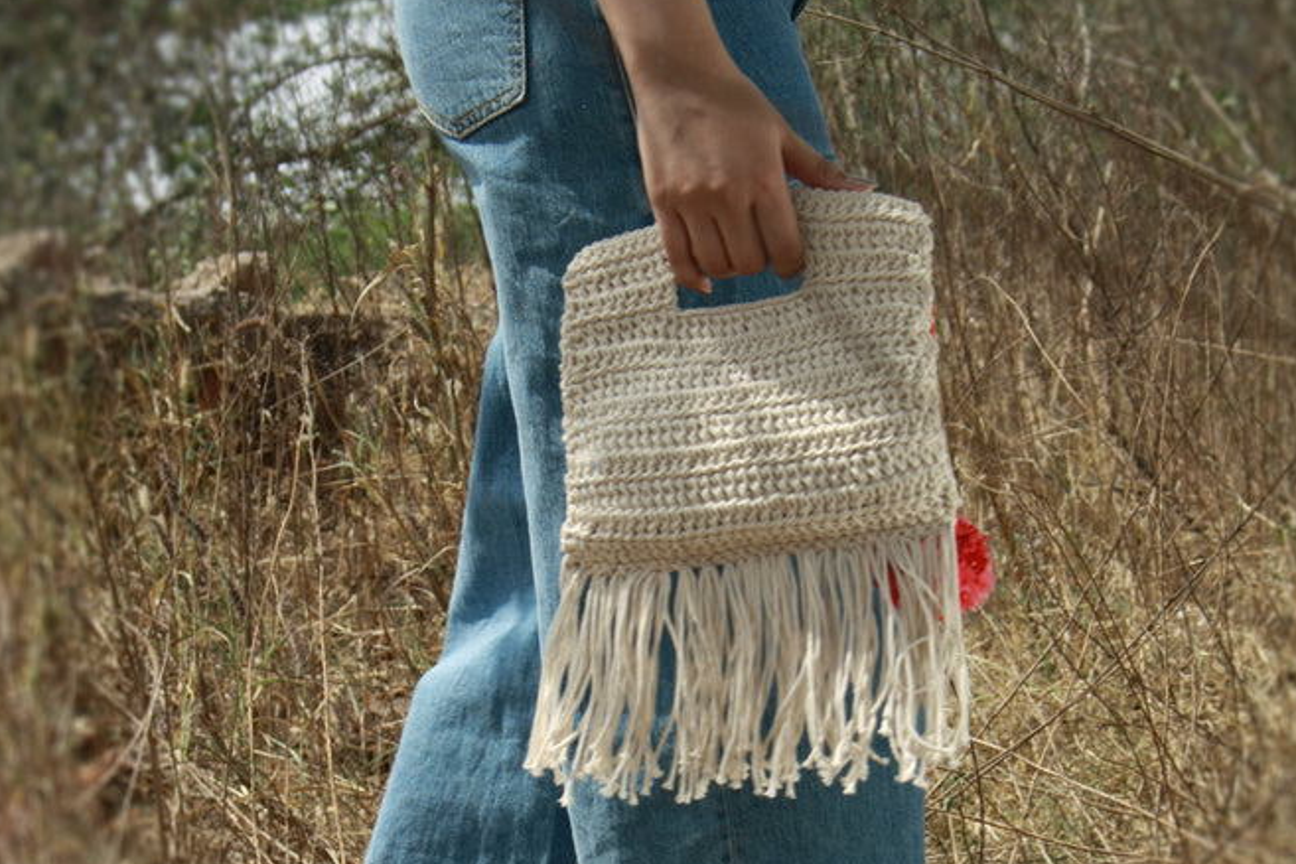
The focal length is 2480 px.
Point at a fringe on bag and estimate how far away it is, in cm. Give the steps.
Location: (754, 669)
Edges: (537, 701), (959, 642)
Apparent size = sqrt((959 - 537)^2 + (701 - 642)^2) = 426 px
Actual size: about 23.0 cm
Distance = focal length * actual size / apparent size = 2480 * 23.0 / 426 = 133.9 cm
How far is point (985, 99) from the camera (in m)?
1.52
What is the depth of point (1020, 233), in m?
1.53
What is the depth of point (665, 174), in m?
1.27
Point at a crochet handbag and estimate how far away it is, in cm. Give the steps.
Location: (756, 519)
Edges: (726, 780), (803, 188)
Apparent size = sqrt((803 - 726)^2 + (780 - 188)^2) = 597 px
Actual size: about 31.9 cm
Distance = focal length * actual size / apparent size = 2480 * 31.9 / 597 = 132.5 cm
